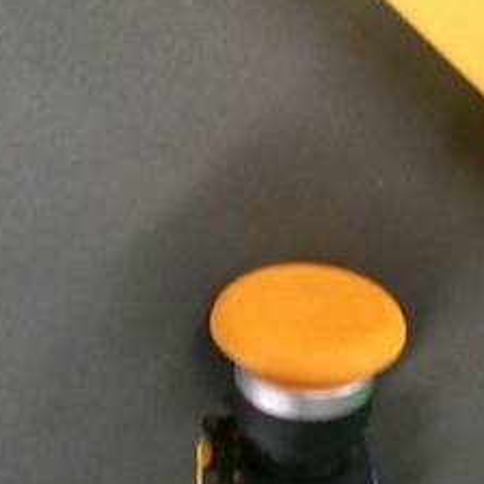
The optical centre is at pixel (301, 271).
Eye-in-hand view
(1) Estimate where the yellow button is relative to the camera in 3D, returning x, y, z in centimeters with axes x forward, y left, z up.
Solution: [16.3, -0.1, -1.1]
